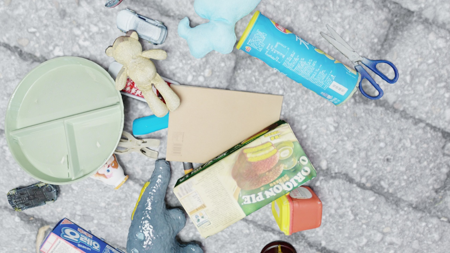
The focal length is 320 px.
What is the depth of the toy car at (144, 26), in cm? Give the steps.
Opposite edges: (116, 16), (166, 36)
Actual span across the line of sight ≈ 9.5 cm
Span in the image = √((166 − 116)² + (36 − 16)²) = 54 px
Distance from the camera = focal length × actual span ÷ span in the image = 320 × 9.5 ÷ 54 = 56.3 cm
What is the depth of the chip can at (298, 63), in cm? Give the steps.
Opposite edges: (246, 29), (355, 91)
Actual span across the line of sight ≈ 21.9 cm
Span in the image = √((355 − 246)² + (91 − 29)²) = 125 px
Distance from the camera = focal length × actual span ÷ span in the image = 320 × 21.9 ÷ 125 = 56.1 cm
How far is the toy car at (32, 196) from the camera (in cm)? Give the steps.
Opposite edges: (8, 202), (58, 188)
Actual span across the line of sight ≈ 10.6 cm
Span in the image = √((58 − 8)² + (202 − 188)²) = 52 px
Distance from the camera = focal length × actual span ÷ span in the image = 320 × 10.6 ÷ 52 = 65.2 cm
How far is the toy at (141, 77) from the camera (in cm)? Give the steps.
Opposite edges: (131, 30), (156, 116)
Actual span across the line of sight ≈ 15.6 cm
Span in the image = √((156 − 131)² + (116 − 30)²) = 90 px
Distance from the camera = focal length × actual span ÷ span in the image = 320 × 15.6 ÷ 90 = 55.5 cm
